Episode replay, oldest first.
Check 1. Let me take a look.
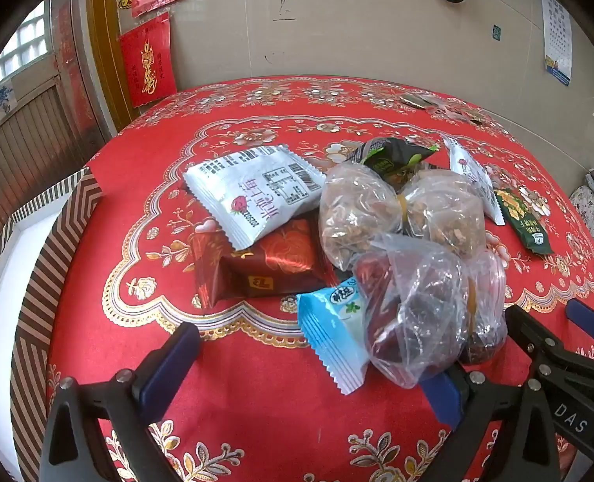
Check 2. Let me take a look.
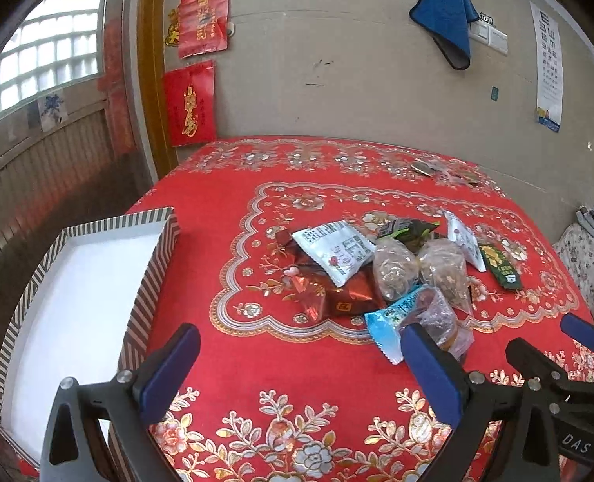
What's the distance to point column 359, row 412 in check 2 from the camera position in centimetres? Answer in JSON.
{"value_cm": 13.6}

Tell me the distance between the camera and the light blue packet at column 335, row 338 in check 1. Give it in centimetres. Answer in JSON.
{"value_cm": 9.3}

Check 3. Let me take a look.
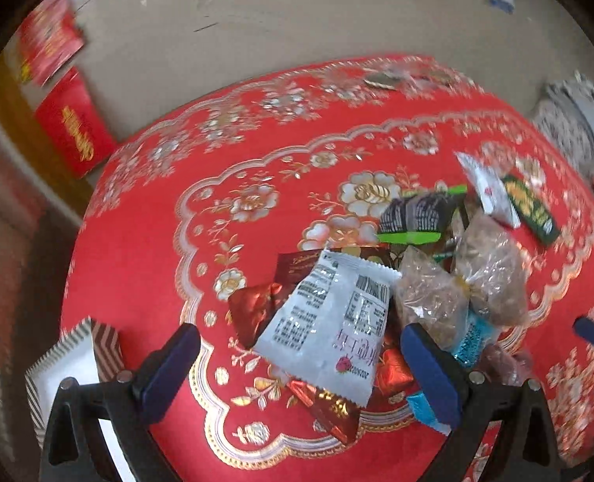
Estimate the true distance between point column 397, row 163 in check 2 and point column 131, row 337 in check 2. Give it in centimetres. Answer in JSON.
{"value_cm": 57.4}

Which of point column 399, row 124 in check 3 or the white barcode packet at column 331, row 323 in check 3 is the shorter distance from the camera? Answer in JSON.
{"value": "white barcode packet at column 331, row 323 in check 3"}

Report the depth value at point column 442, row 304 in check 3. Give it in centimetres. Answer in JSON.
{"value_cm": 11.1}

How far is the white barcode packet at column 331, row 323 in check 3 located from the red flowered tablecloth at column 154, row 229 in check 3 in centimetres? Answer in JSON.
{"value_cm": 21.7}

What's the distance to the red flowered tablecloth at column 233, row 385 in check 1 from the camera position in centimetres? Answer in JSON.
{"value_cm": 9.5}

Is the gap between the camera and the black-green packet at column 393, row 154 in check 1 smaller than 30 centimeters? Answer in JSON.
{"value": true}

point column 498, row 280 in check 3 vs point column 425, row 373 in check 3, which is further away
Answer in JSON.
{"value": "point column 498, row 280 in check 3"}

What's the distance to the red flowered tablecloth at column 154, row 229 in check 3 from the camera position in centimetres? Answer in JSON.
{"value_cm": 23.2}

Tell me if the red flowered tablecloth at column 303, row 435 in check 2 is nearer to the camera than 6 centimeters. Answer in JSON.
{"value": false}

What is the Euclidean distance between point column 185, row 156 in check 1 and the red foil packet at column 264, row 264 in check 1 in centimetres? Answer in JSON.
{"value_cm": 19.4}

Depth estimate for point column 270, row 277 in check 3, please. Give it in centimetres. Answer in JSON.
{"value_cm": 17.8}

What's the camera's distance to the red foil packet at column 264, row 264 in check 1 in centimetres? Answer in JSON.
{"value_cm": 10.7}

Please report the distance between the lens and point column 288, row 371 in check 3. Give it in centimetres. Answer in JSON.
{"value_cm": 10.0}

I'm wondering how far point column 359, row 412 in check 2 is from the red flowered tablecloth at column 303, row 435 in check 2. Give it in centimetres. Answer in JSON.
{"value_cm": 4.4}

